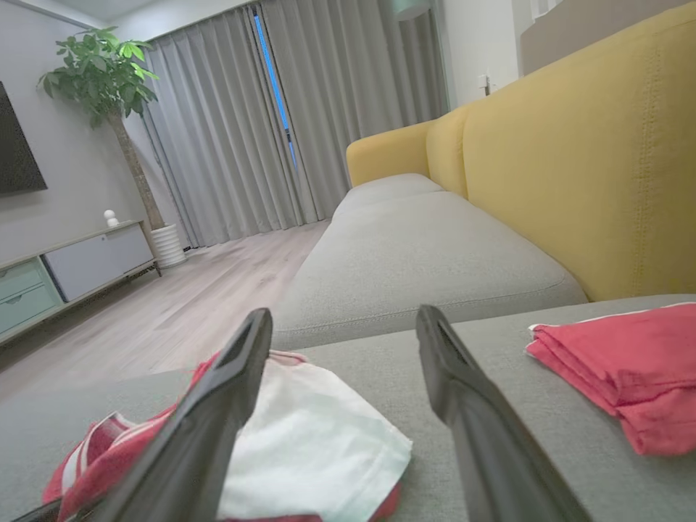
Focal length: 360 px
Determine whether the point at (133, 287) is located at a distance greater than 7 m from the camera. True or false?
False.

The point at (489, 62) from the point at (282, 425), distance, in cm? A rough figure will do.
224 cm.

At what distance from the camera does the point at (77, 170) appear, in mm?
2796 mm.

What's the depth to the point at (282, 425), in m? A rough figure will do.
0.23 m.

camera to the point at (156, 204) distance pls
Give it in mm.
3321 mm.

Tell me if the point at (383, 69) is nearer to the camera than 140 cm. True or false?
False.

